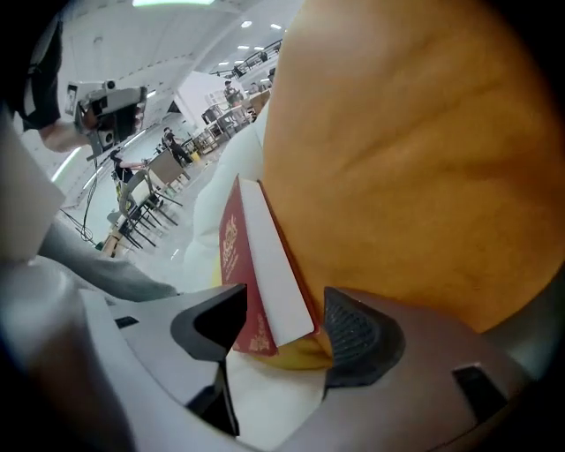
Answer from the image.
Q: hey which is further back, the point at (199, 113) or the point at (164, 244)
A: point at (199, 113)
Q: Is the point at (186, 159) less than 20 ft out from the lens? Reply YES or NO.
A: YES.
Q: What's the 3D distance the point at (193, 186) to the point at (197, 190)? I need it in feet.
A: 1.1
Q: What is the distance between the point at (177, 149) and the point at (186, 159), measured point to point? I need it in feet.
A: 1.6
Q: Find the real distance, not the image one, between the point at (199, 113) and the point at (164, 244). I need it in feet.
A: 16.6
